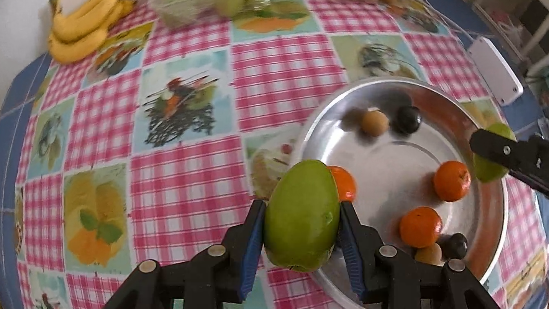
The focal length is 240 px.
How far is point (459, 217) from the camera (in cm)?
20.0
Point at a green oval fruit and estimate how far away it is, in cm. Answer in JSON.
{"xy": [303, 216], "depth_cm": 9.8}
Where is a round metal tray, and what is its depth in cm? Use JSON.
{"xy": [494, 208], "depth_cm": 18.2}
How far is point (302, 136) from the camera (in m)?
0.19
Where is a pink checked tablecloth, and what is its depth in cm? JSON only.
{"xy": [188, 181], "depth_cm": 19.9}
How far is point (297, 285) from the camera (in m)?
0.17
